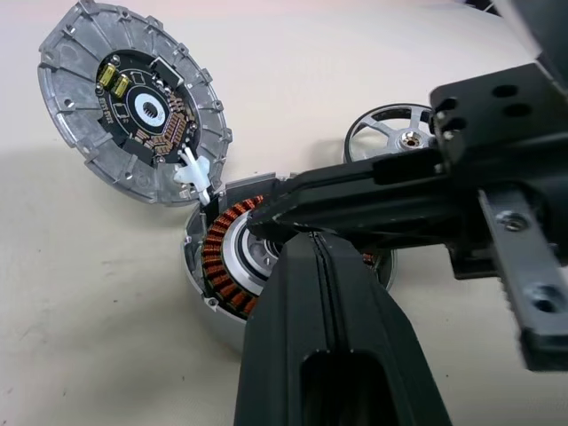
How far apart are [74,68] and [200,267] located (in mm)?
87

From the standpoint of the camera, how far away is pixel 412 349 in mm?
63

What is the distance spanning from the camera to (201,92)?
7.20 inches

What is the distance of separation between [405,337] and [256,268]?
0.273 ft

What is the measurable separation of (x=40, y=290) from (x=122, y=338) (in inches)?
1.84

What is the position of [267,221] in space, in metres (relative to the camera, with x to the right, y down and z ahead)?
(-0.005, 0.003, 0.122)

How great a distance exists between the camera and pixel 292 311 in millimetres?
64

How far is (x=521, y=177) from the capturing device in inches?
3.43

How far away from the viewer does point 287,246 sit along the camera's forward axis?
0.089m

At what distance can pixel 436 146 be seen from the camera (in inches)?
4.33

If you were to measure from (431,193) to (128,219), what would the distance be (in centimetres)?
15.4

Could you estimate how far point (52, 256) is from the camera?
16.7 centimetres

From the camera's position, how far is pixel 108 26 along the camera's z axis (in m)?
0.143

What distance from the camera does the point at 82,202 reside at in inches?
7.69

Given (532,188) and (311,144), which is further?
(311,144)

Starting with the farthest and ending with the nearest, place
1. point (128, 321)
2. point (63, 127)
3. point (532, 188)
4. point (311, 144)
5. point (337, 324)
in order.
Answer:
1. point (311, 144)
2. point (128, 321)
3. point (63, 127)
4. point (532, 188)
5. point (337, 324)

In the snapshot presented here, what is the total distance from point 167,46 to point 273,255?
113mm

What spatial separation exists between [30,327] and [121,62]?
116 mm

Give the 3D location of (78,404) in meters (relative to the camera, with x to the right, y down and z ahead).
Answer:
(-0.071, 0.068, 0.122)

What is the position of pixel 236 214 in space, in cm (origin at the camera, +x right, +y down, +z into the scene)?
(-2.1, 0.1, 17.0)

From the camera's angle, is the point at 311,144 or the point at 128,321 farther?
the point at 311,144

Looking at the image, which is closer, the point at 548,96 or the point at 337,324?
the point at 337,324

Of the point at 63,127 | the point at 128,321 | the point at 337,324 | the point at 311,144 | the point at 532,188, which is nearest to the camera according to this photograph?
the point at 337,324
